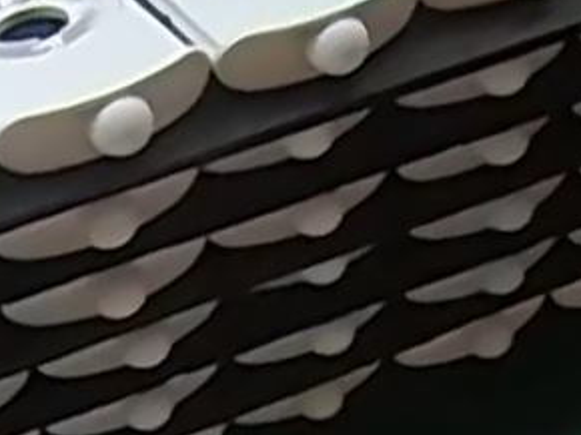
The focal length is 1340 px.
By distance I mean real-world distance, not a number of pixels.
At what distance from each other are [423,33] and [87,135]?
0.328 ft

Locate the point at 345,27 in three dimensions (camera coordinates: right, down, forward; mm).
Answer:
(14, -48, 338)

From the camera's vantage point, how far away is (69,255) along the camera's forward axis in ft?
1.11

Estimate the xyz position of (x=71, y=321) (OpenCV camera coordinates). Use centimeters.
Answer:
(-5.9, 2.8, 35.6)

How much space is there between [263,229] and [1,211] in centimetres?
8.2

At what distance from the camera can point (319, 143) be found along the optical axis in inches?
14.13

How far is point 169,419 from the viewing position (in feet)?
1.30

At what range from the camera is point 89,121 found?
32.1 cm

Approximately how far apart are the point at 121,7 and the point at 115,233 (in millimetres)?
68

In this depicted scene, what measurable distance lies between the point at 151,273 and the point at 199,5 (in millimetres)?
74

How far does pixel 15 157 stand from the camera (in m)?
0.32

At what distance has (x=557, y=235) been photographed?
44.0cm

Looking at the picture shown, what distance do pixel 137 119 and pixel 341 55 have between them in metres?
0.06

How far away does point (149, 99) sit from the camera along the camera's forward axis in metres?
0.33

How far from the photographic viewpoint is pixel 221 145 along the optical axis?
1.125 ft

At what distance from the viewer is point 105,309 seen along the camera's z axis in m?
0.35

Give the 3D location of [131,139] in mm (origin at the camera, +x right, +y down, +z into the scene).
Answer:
(-38, -19, 321)
